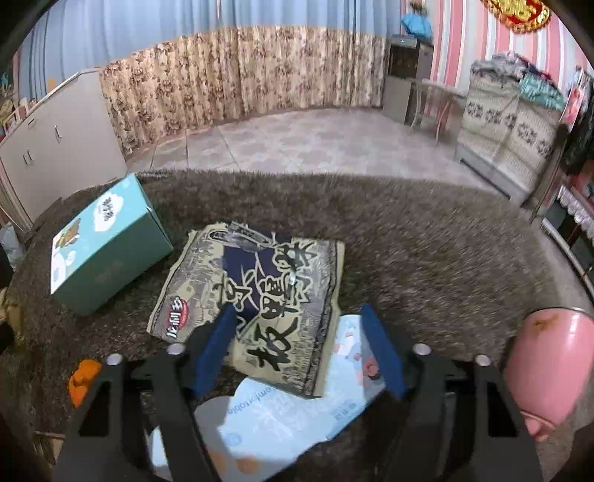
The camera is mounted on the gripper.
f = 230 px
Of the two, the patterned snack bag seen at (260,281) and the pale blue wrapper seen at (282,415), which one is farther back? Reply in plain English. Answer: It would be the patterned snack bag.
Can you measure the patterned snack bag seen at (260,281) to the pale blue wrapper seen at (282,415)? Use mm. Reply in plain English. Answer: Best guess: 76 mm.
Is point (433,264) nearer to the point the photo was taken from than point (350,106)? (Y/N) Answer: Y
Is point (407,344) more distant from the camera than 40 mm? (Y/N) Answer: Y
